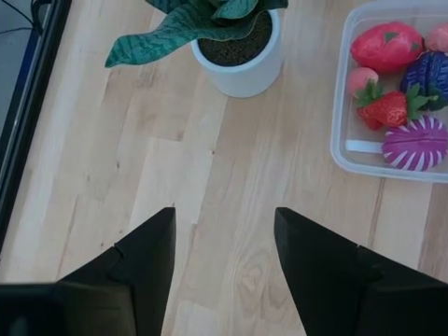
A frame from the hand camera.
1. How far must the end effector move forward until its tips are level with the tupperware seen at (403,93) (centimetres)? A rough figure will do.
Something like 20 cm.
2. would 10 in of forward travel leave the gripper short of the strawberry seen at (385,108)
No
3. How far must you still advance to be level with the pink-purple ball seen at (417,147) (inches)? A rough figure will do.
Still 7 in.
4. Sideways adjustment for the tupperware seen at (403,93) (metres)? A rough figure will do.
Something like 0.18 m to the right.
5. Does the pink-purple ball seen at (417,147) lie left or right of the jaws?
Easy: right.
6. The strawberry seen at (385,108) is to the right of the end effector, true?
Yes
